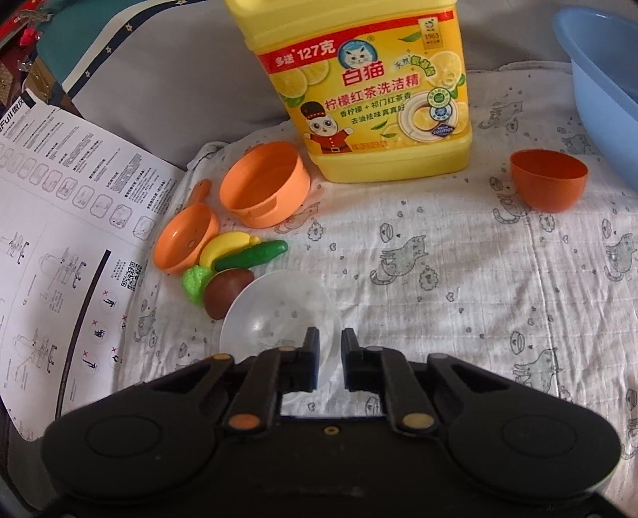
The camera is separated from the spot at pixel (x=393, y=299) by 20.8 centimetres.
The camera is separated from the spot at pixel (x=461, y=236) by 21.0 centimetres.
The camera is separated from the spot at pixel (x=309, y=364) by 10.0 centimetres.
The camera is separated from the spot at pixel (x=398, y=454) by 4.7 centimetres.
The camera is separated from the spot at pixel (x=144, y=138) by 44.0 centimetres.
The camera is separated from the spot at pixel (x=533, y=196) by 17.4 centimetres.
